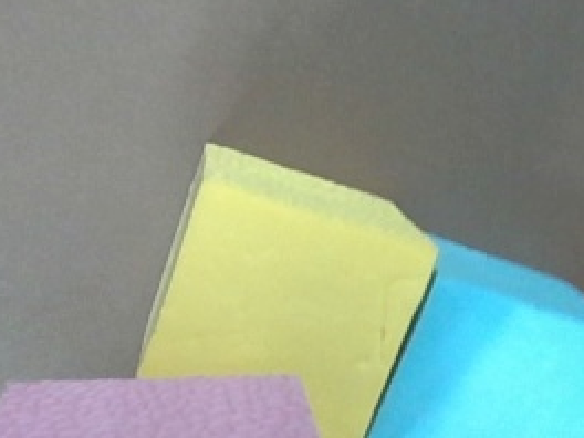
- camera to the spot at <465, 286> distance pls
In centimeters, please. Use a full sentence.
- The distance between the camera and the spot at <465, 286> comes out to 20.8 cm.
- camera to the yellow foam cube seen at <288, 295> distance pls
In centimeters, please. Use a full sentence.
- The distance between the camera and the yellow foam cube seen at <288, 295> comes out to 20.3 cm.
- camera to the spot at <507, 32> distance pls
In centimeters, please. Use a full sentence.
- The distance between the camera and the spot at <507, 32> comes out to 25.8 cm.
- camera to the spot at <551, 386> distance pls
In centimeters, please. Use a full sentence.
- The distance between the camera and the spot at <551, 386> comes out to 21.4 cm.
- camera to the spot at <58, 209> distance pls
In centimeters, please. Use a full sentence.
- The distance between the camera and the spot at <58, 209> comes out to 25.8 cm.
